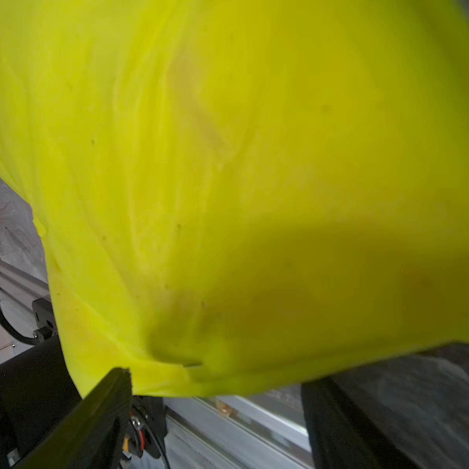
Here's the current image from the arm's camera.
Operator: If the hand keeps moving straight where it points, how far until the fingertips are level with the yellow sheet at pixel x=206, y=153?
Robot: 0.4 in
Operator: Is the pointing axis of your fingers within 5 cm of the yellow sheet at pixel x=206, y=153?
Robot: No
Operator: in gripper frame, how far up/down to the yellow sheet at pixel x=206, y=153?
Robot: Up: 2.9 in
